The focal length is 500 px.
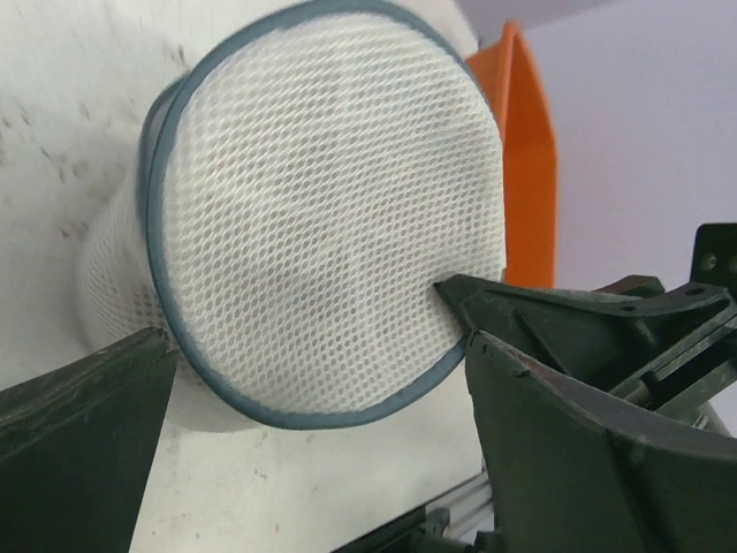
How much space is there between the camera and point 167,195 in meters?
0.143

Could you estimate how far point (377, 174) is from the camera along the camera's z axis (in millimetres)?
196

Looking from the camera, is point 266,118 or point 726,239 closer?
point 266,118

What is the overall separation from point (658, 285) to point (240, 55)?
8.83 inches

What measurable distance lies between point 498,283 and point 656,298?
2.83 inches

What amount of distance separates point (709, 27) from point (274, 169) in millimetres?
833

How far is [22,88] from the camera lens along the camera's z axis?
0.742ft

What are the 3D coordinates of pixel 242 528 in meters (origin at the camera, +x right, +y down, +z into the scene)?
(-0.086, 0.172, 0.332)

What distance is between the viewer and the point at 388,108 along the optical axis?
0.615 feet

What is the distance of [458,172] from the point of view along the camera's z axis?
21.6 cm

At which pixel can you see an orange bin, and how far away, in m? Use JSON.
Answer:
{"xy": [529, 151], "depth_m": 0.823}

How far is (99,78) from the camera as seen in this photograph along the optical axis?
0.855 feet

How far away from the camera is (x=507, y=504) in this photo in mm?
114

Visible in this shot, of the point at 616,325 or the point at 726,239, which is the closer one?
the point at 616,325

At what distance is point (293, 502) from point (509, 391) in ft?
1.042

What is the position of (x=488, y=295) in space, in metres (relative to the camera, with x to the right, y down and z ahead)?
(0.053, 0.008, 0.225)

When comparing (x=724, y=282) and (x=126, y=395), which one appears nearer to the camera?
(x=126, y=395)

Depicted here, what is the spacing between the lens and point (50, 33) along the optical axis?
0.785ft
